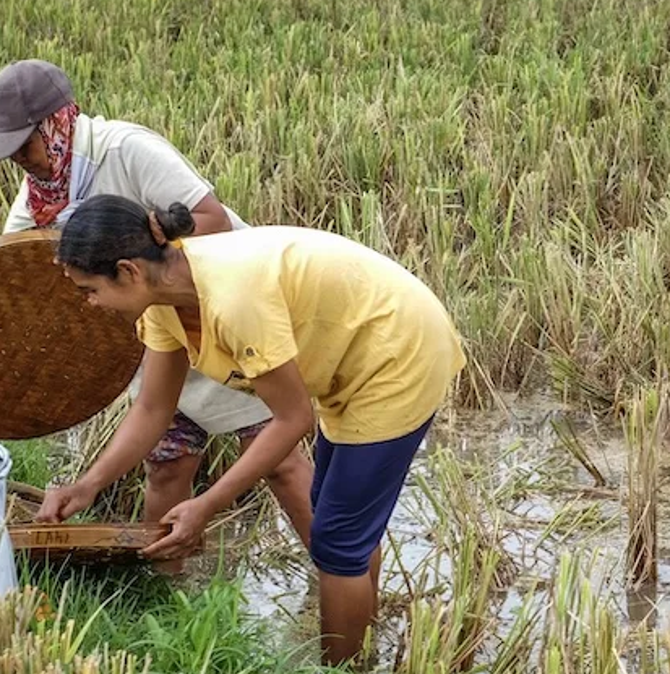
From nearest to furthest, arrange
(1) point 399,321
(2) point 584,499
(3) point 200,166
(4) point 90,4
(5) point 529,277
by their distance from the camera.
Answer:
1. (1) point 399,321
2. (2) point 584,499
3. (5) point 529,277
4. (3) point 200,166
5. (4) point 90,4

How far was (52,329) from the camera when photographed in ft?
11.2

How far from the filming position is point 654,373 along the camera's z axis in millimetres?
4735

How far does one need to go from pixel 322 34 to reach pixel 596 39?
1.58 m

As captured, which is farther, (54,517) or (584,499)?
(584,499)

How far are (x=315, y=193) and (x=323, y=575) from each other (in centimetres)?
302

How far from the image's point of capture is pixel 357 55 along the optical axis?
8.05m

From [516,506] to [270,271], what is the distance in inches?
62.9

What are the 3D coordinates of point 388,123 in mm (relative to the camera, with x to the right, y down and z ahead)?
(239, -953, 6668)

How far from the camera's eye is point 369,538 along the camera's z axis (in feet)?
10.4

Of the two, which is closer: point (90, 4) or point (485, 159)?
point (485, 159)

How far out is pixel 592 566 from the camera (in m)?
3.50

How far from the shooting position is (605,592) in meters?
3.71

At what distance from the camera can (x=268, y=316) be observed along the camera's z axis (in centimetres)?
279

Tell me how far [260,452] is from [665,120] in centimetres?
465

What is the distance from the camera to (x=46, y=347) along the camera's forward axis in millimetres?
3450

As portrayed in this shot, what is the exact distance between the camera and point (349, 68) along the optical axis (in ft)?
25.9

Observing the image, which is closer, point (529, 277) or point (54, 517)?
point (54, 517)

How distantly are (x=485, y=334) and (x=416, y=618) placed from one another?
205 centimetres

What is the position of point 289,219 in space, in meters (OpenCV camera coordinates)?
(-0.18, -0.46, 5.88)

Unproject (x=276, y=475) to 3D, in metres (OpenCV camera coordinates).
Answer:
(-0.14, 0.33, 3.55)

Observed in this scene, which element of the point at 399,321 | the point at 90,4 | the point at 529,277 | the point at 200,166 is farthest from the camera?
the point at 90,4

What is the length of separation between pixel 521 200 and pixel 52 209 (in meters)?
2.77
